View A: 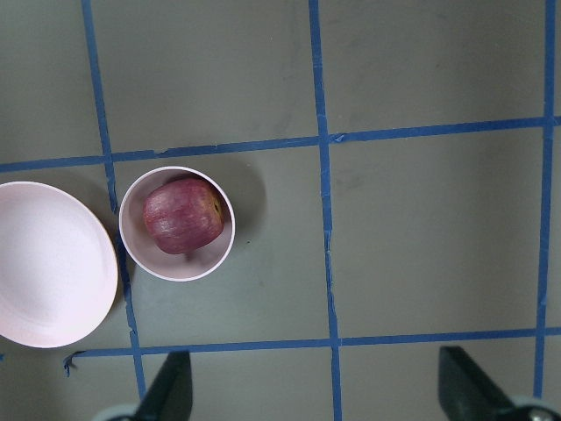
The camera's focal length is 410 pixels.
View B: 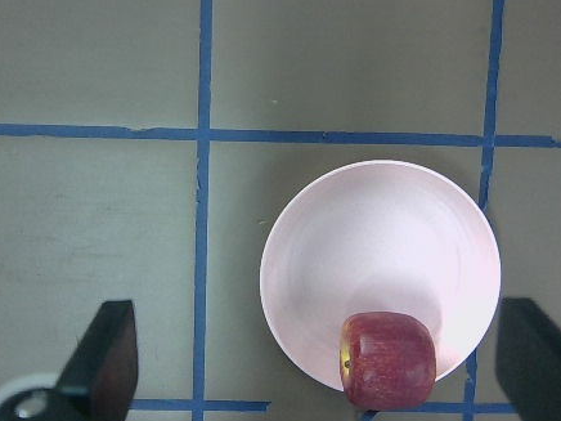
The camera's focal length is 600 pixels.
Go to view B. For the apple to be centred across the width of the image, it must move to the left.
